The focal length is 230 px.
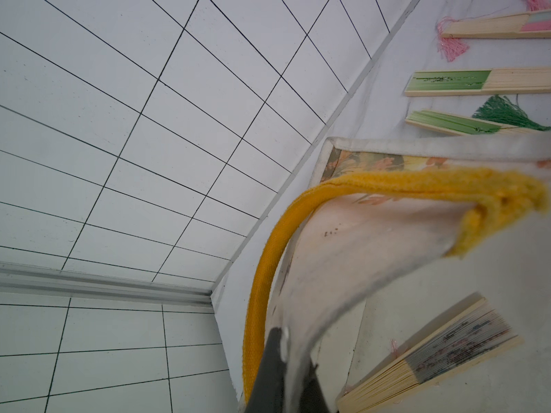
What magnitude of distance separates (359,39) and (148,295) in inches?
26.38

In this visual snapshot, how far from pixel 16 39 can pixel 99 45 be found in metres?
0.078

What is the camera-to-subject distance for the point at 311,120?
1.649ft

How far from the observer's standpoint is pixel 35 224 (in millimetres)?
388

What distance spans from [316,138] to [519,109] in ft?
1.023

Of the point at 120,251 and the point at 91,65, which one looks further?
the point at 120,251

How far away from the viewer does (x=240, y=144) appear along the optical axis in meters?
0.467

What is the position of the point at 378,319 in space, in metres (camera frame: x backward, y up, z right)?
(-0.296, -0.138, 0.134)

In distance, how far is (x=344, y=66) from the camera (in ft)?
1.543

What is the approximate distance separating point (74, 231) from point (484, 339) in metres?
0.600

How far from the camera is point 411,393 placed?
25.0 centimetres

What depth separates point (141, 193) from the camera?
0.433m

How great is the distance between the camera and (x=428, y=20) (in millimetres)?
390

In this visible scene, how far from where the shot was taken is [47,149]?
34.5 cm

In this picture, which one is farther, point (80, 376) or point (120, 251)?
point (120, 251)

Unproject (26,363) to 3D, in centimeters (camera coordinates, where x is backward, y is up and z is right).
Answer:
(-34.4, -21.0, -35.7)

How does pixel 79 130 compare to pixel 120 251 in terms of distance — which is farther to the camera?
pixel 120 251
